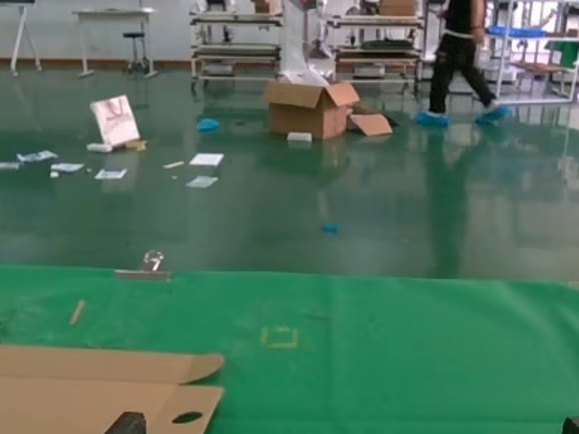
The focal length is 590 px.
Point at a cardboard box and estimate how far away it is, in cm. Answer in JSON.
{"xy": [302, 108], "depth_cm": 462.8}
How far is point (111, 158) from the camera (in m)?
4.31
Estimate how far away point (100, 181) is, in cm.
385.0
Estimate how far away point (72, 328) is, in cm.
64.7
